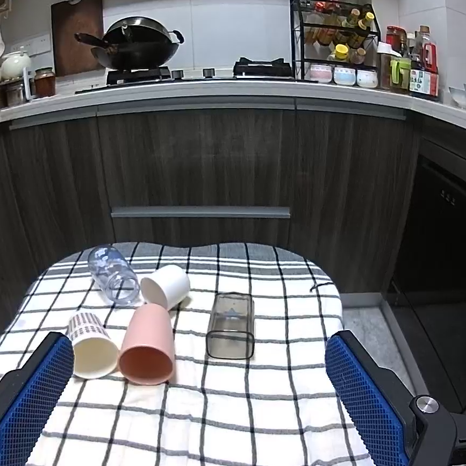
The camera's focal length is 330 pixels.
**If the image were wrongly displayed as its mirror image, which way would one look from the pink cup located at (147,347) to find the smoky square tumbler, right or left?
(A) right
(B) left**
B

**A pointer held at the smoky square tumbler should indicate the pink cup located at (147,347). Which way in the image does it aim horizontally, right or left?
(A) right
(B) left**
B

